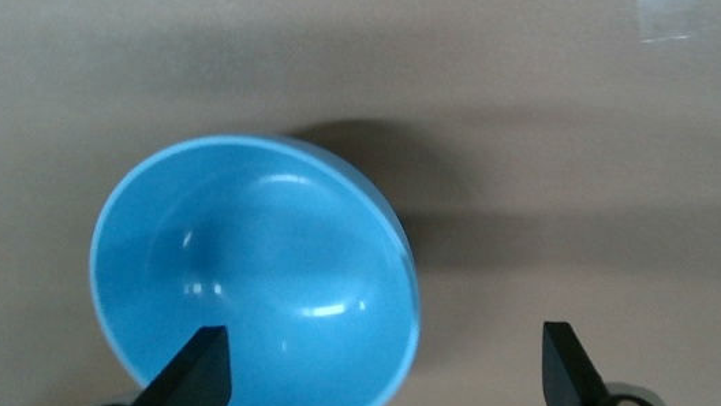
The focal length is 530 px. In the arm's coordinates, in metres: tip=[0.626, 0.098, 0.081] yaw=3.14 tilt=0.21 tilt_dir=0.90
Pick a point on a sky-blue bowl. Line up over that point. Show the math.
Sky-blue bowl: at (254, 286)
Where the gripper would land: (408, 272)
Gap right in the picture: about -0.083 m
Gap up in the picture: about -0.034 m
Picture right, in the arm's axes = (cos(yaw), sin(yaw)) = (cos(3.14), sin(3.14)) = (-1.000, 0.002)
Picture up, in the arm's axes = (-sin(yaw), cos(yaw)) = (-0.002, -1.000)
Move = gap right * picture right + gap up * picture up = -0.083 * (-1.000, 0.002) + (-0.034) * (-0.002, -1.000) = (0.083, 0.034) m
Goal = tip + move = (0.626, 0.098) + (0.083, 0.034) = (0.709, 0.132) m
Distance to move = sqrt(0.083^2 + 0.034^2) = 0.090 m
Lined up to begin with (within 0.02 m)? 0.090 >= 0.02, so no
